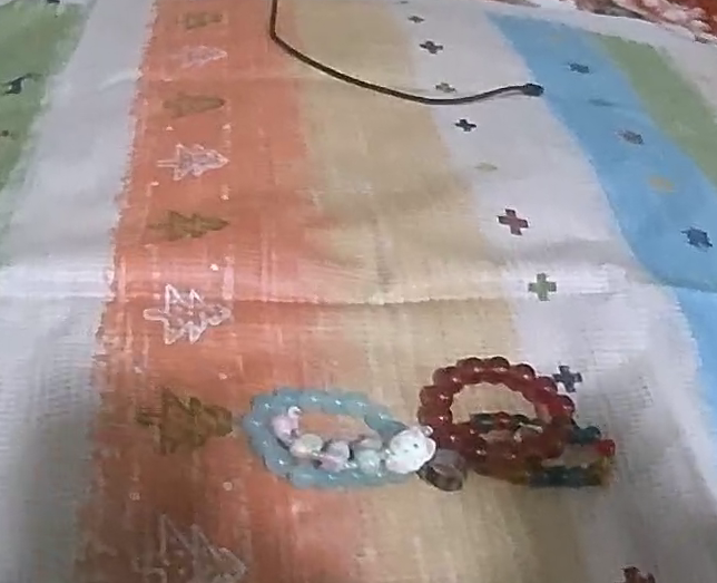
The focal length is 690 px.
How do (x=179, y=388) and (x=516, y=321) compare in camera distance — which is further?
(x=516, y=321)

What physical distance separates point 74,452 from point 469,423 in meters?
0.18

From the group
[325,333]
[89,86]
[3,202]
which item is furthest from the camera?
[89,86]

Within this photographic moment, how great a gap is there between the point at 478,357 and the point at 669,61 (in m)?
0.52

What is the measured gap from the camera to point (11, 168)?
1.296 ft

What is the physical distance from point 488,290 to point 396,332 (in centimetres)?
6.2

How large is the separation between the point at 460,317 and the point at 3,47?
1.472 ft

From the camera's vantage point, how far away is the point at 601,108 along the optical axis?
54.2 centimetres

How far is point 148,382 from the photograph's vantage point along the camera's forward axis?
29.6 cm

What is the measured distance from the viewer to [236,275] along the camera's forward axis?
0.35 metres

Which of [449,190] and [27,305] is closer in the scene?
[27,305]

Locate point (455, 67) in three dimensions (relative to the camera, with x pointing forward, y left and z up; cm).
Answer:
(54.4, -8.1, 18.8)

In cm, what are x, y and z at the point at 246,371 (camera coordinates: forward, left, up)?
(31.0, 5.1, -3.6)

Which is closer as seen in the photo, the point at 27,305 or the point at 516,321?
the point at 27,305

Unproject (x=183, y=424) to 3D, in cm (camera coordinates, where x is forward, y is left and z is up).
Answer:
(28.3, 7.5, -5.6)

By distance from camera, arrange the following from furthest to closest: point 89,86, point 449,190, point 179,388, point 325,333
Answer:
point 89,86
point 449,190
point 325,333
point 179,388

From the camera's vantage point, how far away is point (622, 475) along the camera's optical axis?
0.982 ft

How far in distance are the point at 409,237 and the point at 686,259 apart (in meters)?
0.19

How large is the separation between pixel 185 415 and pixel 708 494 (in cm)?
25.3

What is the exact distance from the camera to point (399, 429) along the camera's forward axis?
0.984 feet

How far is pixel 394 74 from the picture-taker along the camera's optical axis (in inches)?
20.53

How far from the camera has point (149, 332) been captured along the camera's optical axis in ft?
1.04

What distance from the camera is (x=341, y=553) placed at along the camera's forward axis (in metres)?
0.25
